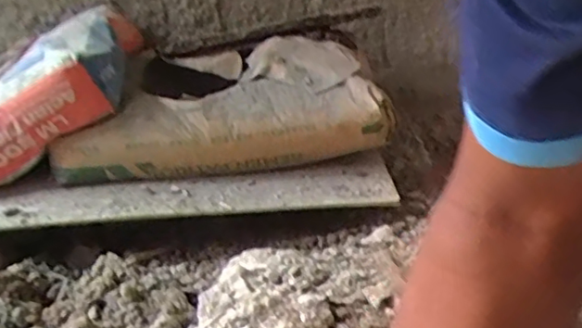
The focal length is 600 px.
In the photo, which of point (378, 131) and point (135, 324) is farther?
point (378, 131)

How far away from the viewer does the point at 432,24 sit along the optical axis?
1.251 m

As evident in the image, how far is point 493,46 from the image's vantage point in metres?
0.244

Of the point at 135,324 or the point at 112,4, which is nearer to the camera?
the point at 135,324

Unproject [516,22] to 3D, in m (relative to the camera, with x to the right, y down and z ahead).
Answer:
(0.086, -0.054, 0.229)

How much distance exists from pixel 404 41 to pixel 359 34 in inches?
4.06

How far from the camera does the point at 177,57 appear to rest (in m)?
1.109

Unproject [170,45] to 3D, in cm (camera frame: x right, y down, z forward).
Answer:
(-23.7, -23.1, 117.3)

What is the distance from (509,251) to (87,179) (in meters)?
0.767

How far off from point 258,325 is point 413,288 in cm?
34.5

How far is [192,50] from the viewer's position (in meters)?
1.136

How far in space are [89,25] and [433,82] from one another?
705 mm

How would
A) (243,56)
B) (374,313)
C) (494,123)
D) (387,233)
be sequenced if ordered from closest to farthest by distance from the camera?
(494,123) < (374,313) < (387,233) < (243,56)

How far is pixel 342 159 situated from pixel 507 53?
767 millimetres

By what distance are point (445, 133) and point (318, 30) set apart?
38.6 cm

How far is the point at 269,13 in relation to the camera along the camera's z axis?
3.944 ft

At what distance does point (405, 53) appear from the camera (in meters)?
1.265

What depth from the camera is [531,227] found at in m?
0.300

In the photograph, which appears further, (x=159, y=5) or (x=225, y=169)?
(x=159, y=5)

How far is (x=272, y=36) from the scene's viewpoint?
107.8 cm

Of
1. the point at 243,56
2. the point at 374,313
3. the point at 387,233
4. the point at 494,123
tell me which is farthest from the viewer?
the point at 243,56

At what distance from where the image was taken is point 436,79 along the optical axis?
1.296 metres

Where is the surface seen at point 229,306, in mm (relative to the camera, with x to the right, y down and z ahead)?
(-71, 165, 693)
